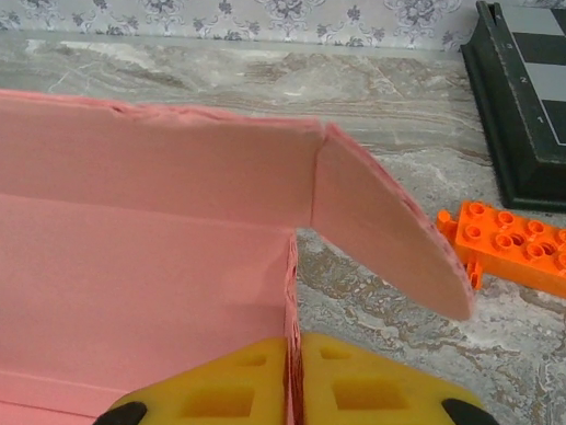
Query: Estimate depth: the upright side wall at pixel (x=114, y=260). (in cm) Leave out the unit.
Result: 11.7
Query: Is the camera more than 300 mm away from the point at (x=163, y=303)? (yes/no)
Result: no
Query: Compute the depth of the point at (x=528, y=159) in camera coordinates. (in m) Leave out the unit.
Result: 0.246
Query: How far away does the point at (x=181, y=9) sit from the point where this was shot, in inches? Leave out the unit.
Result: 15.0
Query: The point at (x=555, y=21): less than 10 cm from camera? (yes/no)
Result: no
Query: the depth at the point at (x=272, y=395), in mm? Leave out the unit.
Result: 67
